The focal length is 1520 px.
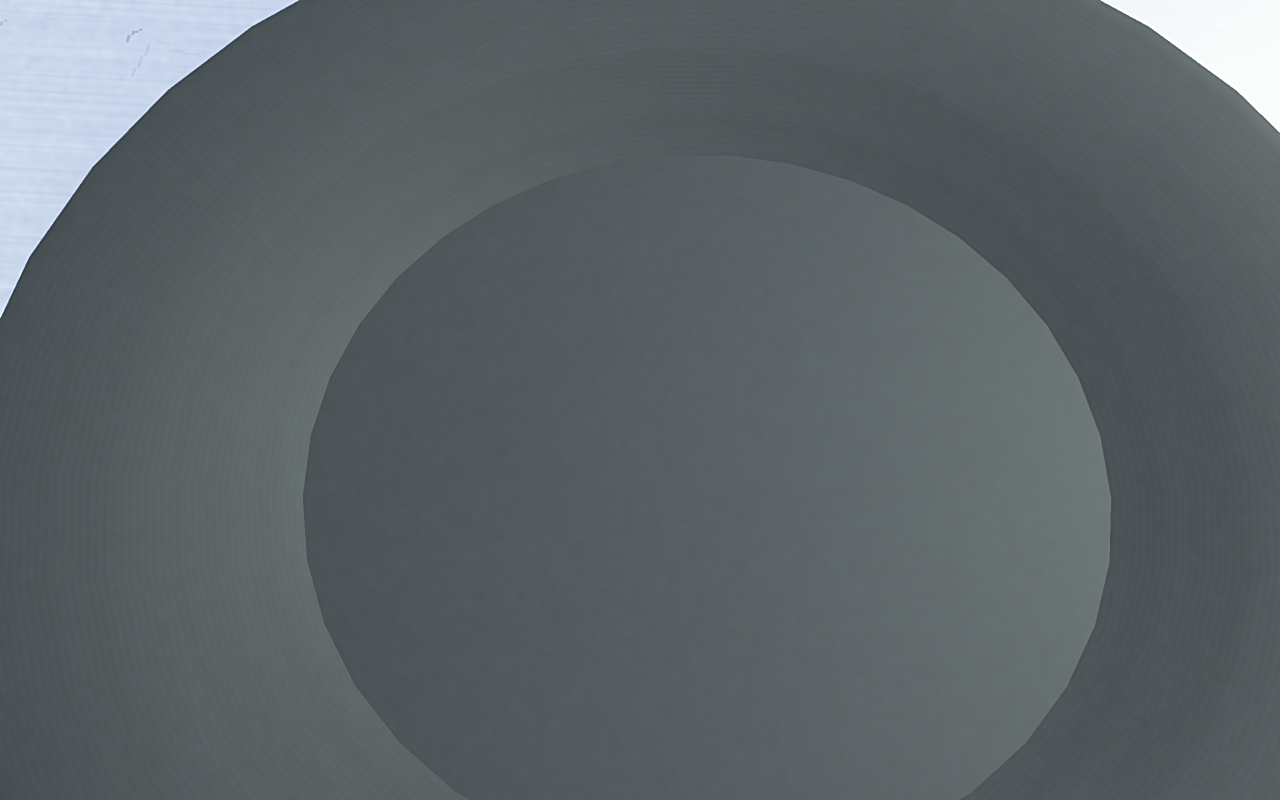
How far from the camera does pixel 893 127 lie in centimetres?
24.4

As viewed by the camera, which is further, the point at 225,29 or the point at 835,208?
the point at 225,29

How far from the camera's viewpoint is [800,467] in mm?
217

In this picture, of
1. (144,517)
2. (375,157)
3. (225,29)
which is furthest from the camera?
(225,29)

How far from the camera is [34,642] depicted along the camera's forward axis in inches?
7.51

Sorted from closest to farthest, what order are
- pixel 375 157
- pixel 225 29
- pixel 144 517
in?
pixel 144 517
pixel 375 157
pixel 225 29

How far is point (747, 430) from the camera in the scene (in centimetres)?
22.1

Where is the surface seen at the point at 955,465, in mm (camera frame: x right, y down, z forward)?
(45, 9, 218)

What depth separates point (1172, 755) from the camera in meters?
0.190

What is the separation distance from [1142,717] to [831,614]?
42 millimetres

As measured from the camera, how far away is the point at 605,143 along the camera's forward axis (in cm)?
24.6

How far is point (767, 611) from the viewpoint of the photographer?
20.6cm

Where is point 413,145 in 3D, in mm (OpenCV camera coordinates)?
(-36, -40, 241)

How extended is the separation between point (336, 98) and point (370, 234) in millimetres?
23

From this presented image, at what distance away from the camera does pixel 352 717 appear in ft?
0.648

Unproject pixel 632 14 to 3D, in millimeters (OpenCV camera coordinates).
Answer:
(-1, -63, 250)

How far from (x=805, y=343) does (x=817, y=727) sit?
5.9 cm

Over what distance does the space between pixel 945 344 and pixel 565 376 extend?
5.7 centimetres

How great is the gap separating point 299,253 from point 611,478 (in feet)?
0.196

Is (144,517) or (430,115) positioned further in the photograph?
(430,115)

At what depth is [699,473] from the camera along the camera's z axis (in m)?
0.217

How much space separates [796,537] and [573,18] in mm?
96
